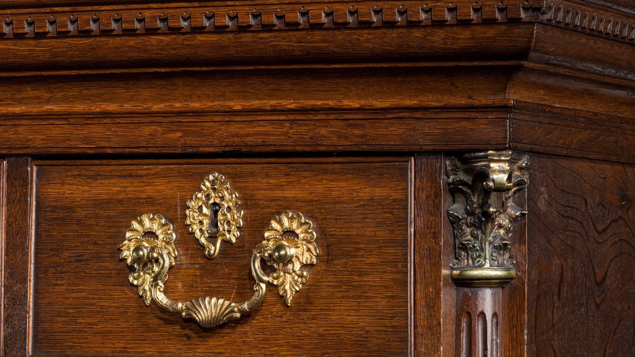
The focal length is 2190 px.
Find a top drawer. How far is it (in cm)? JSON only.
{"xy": [266, 336], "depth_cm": 156.9}
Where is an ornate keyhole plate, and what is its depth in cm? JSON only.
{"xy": [214, 214], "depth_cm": 157.7}
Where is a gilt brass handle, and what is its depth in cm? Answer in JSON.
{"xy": [271, 254], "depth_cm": 155.3}
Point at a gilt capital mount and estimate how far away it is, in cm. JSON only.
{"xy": [485, 215], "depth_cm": 151.5}
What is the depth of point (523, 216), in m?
1.537
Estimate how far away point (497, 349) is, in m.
1.536
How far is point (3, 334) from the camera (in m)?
1.632
